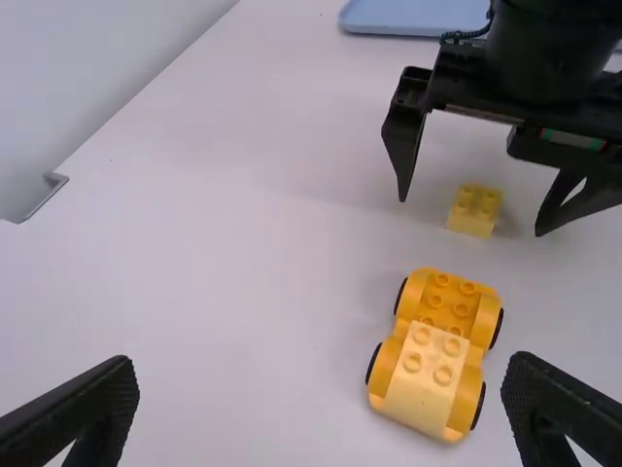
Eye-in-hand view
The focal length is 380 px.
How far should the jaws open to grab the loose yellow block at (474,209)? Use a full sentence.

The loose yellow block at (474,209) has a width of 3.2 centimetres.

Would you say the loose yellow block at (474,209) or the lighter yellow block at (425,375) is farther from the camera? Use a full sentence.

Checking the loose yellow block at (474,209) against the lighter yellow block at (425,375), the farther from the camera turns out to be the loose yellow block.

